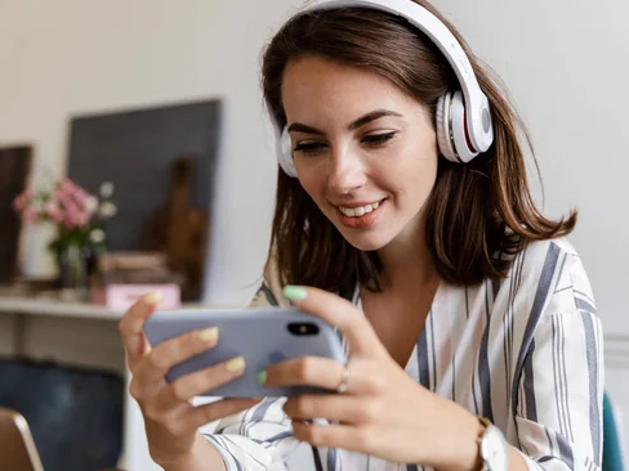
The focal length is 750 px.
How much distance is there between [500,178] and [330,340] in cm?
53

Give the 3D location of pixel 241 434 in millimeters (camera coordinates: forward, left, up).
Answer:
(1041, 101, -277)

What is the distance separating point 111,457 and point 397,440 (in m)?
2.11

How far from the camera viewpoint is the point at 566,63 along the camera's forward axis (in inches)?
66.1

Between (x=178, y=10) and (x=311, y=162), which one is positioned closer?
(x=311, y=162)

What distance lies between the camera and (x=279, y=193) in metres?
1.23

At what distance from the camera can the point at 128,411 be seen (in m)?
2.15

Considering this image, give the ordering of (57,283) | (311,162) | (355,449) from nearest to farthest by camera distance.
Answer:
1. (355,449)
2. (311,162)
3. (57,283)

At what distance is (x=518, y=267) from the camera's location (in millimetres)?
1014

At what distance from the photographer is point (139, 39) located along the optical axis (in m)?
2.72

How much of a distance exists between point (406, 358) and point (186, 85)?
1718 millimetres

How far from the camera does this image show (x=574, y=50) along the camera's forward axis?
167cm

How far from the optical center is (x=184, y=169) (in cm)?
245

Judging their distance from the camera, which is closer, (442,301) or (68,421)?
(442,301)

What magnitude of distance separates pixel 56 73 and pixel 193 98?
836 mm

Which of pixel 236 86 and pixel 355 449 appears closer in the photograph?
pixel 355 449

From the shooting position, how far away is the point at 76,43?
9.70ft

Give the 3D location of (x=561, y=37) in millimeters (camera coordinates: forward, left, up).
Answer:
(1687, -560, 449)

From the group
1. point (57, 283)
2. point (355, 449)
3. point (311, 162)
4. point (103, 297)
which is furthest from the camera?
point (57, 283)

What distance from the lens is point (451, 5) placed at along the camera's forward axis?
188cm

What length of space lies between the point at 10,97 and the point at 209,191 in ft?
4.35

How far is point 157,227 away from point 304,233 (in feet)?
4.56

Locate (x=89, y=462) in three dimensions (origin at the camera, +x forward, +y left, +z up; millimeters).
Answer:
(2498, 748, -757)
